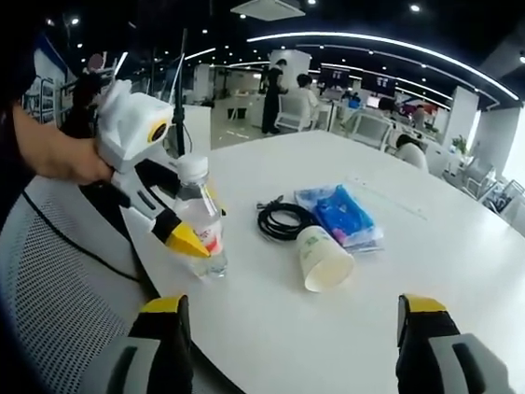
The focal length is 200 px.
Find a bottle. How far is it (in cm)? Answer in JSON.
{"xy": [195, 207], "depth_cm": 18.0}
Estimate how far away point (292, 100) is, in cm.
277.6
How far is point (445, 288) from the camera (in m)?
0.280
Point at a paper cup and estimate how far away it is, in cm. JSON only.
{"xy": [325, 263], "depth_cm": 24.2}
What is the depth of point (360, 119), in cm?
213.5
